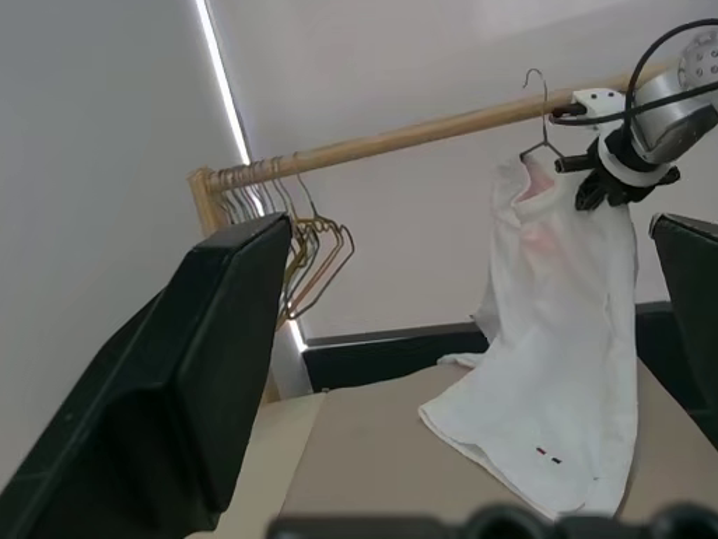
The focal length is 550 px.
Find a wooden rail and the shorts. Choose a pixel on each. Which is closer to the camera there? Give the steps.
Wooden rail: at (393, 142), depth ≈ 77.6 cm
Shorts: at (553, 357), depth ≈ 61.8 cm
Depths: 61.8 < 77.6
Answer: shorts
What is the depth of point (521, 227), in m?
0.649
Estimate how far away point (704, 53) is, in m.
0.407
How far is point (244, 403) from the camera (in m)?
0.079
